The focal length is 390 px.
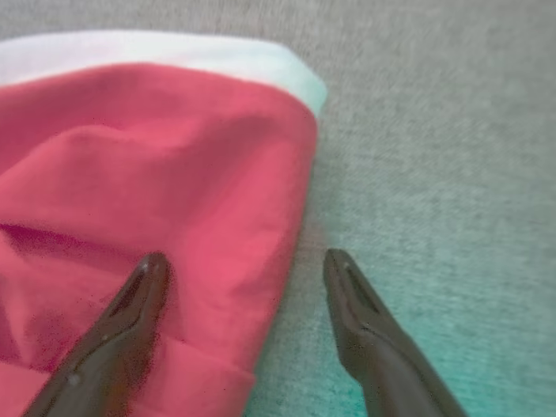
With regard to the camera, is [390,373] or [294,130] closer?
[390,373]

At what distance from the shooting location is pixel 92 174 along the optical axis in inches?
3.66

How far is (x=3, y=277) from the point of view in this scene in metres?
0.079

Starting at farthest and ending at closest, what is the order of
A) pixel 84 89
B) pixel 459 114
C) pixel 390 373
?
pixel 459 114, pixel 84 89, pixel 390 373

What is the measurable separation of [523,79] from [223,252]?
0.103 meters

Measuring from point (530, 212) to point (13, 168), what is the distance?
5.32 inches

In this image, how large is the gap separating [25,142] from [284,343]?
8.7cm

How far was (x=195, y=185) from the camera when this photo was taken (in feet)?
0.320

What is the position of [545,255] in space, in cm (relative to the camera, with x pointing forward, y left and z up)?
(10.6, -6.9, -1.2)

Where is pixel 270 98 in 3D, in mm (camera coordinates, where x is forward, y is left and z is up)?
(93, 2, 26)

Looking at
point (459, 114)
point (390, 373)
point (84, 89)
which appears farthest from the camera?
point (459, 114)

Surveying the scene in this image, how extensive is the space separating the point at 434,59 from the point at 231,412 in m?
0.118

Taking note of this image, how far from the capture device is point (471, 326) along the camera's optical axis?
0.102 meters

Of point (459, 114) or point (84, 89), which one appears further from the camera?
point (459, 114)

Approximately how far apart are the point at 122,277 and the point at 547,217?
0.115m

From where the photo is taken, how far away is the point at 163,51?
98 mm

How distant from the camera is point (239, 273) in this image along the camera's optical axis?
0.304 feet

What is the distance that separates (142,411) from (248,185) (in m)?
0.056

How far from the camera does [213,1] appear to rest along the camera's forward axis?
146 millimetres

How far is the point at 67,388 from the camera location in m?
0.062

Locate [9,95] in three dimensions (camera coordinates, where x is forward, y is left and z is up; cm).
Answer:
(9.2, 6.7, 2.9)

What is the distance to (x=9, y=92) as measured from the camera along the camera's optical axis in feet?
0.302

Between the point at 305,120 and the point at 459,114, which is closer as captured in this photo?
the point at 305,120
